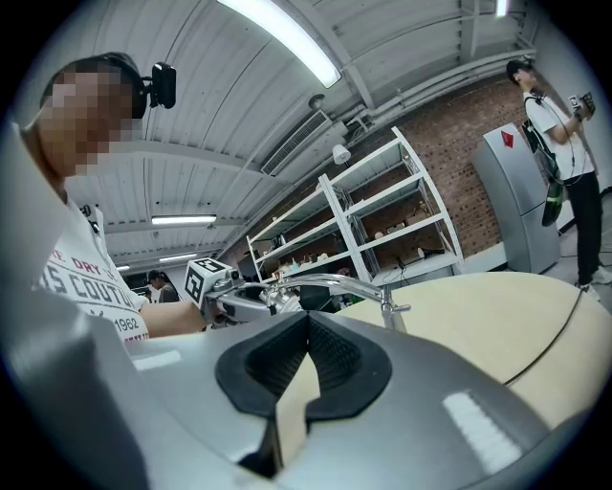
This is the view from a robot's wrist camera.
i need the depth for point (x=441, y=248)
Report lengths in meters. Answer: approx. 1.43 m
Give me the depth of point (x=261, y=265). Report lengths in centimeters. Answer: approx. 278 cm
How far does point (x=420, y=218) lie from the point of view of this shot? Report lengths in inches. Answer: approx. 48 in
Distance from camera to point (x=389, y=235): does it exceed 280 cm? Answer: no
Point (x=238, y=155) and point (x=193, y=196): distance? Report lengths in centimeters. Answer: approx. 119 cm
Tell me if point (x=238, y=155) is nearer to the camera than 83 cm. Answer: no
